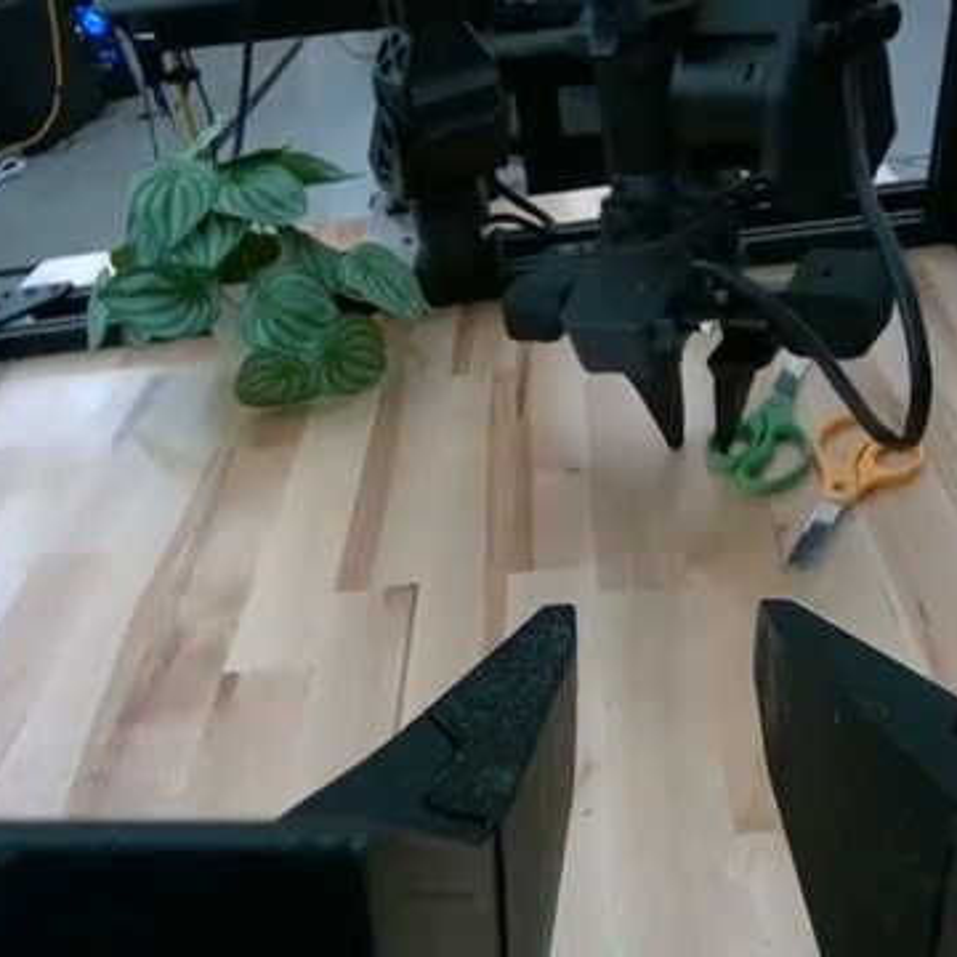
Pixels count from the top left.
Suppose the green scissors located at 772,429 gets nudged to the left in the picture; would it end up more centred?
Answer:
yes
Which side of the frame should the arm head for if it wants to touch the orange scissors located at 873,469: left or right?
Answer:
right
